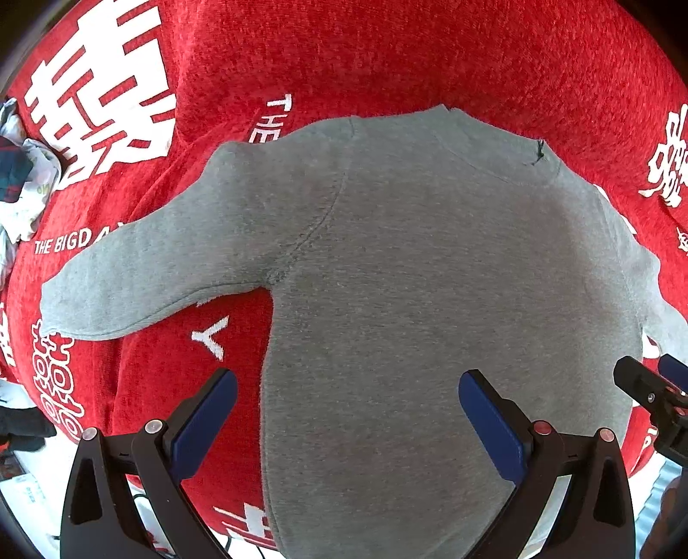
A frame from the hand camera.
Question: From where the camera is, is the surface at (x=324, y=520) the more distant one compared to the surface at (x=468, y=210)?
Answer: no

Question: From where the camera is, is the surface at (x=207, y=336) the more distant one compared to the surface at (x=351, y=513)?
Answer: yes

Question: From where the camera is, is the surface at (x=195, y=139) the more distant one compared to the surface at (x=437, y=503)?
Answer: yes

